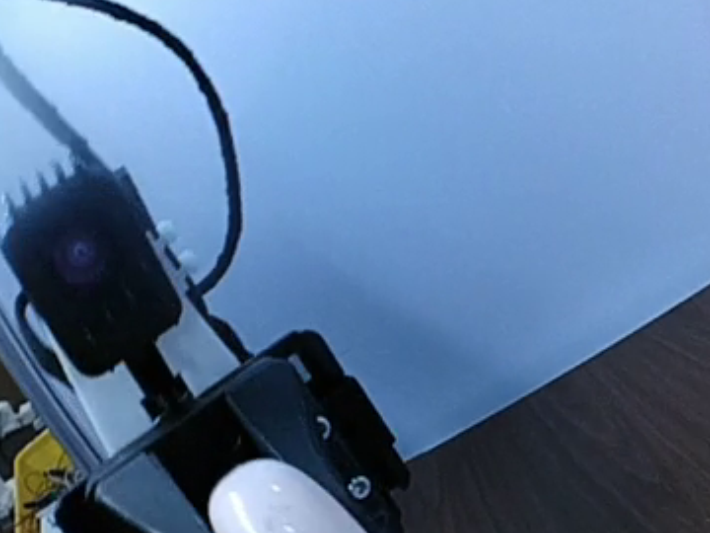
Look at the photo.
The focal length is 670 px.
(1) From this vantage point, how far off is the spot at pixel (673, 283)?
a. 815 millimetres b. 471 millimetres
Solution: a. 815 millimetres
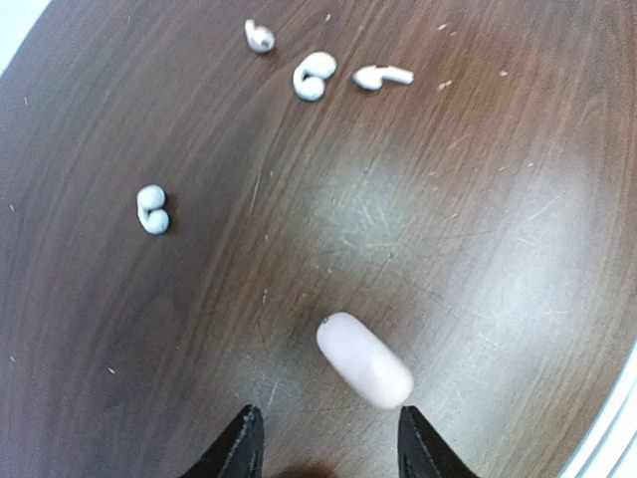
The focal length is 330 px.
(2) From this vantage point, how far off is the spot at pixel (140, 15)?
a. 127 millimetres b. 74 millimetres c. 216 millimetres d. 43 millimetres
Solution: c. 216 millimetres
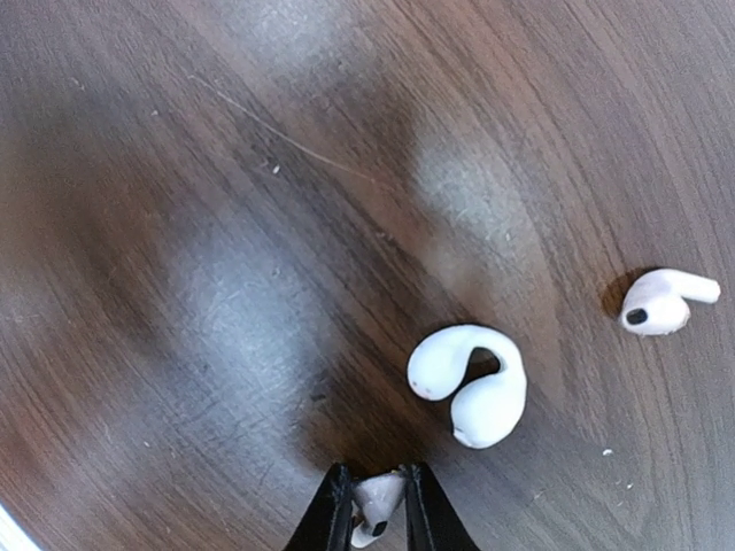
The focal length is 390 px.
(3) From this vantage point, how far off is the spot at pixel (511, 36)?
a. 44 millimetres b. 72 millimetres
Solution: b. 72 millimetres
